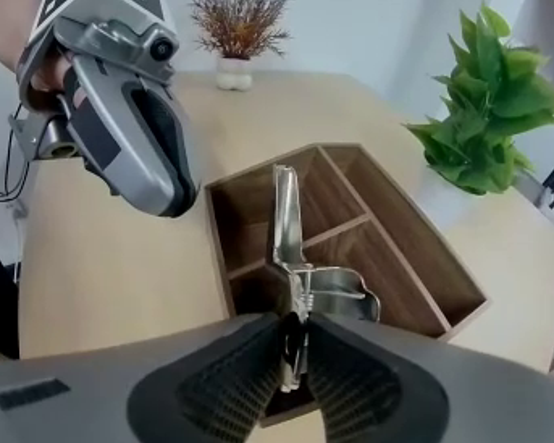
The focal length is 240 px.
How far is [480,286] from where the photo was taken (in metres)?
0.140

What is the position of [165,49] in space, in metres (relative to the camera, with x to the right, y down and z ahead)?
(-0.088, -0.128, 0.151)

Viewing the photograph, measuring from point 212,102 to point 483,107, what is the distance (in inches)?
19.98

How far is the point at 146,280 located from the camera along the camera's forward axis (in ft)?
0.740

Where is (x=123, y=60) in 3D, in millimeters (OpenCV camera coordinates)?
(-108, -106, 132)

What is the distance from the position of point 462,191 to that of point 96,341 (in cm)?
41.8

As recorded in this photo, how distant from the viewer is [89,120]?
0.355 ft

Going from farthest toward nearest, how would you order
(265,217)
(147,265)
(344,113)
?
(344,113) > (265,217) > (147,265)

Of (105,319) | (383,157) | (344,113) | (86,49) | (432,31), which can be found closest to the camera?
(86,49)

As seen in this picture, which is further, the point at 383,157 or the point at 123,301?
the point at 383,157

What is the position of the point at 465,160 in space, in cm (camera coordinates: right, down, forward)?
(22.4, -6.7, 23.5)

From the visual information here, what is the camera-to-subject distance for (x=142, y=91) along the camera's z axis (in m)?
0.148

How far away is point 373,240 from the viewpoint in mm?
170

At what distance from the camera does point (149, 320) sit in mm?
202

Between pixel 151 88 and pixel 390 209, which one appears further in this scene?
pixel 390 209

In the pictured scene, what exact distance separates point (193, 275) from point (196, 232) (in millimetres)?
55

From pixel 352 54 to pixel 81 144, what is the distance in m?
1.100

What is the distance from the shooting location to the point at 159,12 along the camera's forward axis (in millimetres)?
145

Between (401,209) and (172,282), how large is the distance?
225 mm

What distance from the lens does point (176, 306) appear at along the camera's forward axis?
21.6cm

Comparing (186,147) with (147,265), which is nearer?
(186,147)

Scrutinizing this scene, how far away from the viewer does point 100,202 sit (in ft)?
0.894

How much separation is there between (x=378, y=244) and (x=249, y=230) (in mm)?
155
